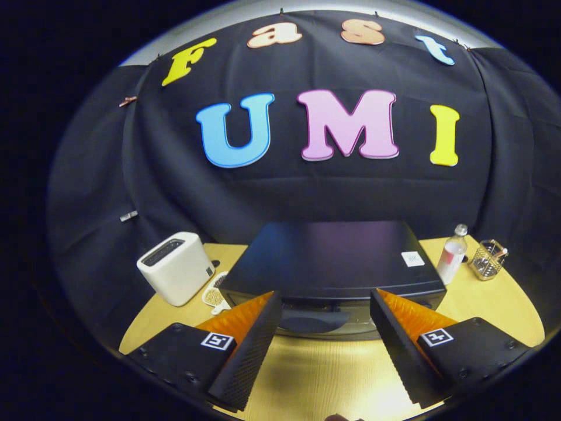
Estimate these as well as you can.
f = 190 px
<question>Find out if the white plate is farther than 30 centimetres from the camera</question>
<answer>This image doesn't seem to have a white plate in it.</answer>
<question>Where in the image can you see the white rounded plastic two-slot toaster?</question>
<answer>column 176, row 267</answer>
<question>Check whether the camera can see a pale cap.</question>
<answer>yes</answer>
